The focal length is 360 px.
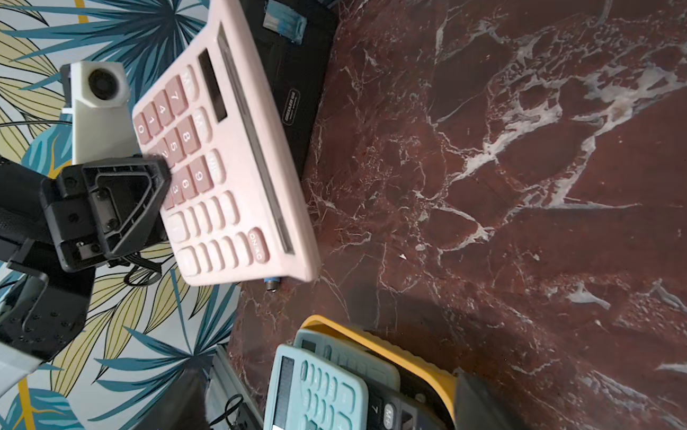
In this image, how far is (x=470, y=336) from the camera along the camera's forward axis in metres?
0.330

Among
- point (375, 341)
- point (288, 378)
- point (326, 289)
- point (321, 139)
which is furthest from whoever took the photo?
point (321, 139)

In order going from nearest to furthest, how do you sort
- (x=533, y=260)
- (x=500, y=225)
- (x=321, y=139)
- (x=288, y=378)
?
1. (x=533, y=260)
2. (x=500, y=225)
3. (x=288, y=378)
4. (x=321, y=139)

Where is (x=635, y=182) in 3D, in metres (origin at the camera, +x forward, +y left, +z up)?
(0.250, -0.196, 0.021)

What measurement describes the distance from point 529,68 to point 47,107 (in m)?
0.771

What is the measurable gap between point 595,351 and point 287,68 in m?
0.538

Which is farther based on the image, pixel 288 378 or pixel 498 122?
pixel 288 378

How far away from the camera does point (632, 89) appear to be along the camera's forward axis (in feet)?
0.851

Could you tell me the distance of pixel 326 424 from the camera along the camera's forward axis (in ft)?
1.080

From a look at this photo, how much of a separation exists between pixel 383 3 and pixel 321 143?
0.228m

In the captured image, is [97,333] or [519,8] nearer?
[519,8]

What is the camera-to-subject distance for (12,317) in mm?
302

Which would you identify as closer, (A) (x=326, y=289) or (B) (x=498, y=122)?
(B) (x=498, y=122)

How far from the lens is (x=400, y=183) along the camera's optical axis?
1.434 ft

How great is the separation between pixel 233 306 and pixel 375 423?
62.4 cm

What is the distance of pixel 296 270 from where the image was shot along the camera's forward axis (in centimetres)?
16.7

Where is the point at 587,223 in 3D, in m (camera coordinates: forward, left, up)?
(0.269, -0.176, -0.005)

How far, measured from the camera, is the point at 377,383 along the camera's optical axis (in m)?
0.321

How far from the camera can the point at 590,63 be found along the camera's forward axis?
0.284m

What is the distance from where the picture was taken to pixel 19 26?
1.903 ft

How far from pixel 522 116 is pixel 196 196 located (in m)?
0.281

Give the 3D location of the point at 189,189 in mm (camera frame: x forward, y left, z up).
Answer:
(203, 90, 14)

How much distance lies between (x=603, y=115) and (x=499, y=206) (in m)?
0.099
